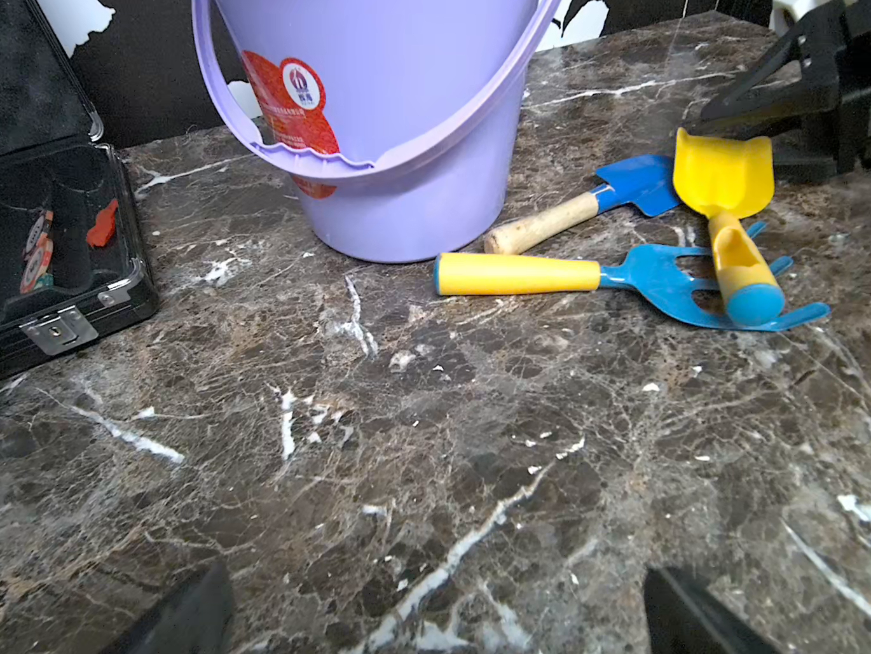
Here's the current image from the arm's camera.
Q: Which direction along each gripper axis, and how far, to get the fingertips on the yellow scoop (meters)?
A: 0.216 to the right, 0.051 up, 0.278 forward
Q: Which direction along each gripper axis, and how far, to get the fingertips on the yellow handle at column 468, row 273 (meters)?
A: 0.021 to the right, 0.004 up, 0.193 forward
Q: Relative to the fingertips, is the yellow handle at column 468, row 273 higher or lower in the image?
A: higher
